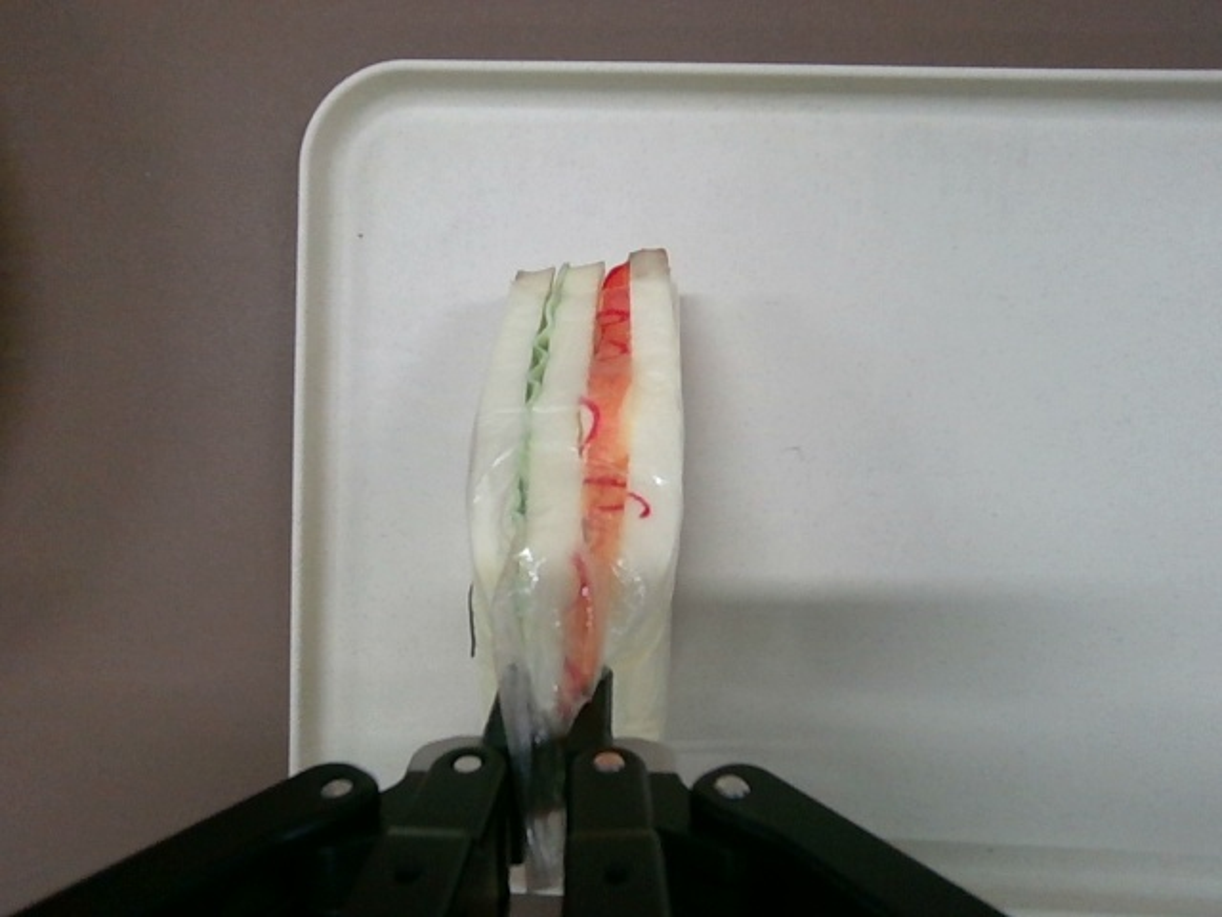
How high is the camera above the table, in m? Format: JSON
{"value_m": 0.25}
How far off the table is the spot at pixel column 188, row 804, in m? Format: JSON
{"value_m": 0.00}
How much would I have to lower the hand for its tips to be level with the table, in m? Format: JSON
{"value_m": 0.09}
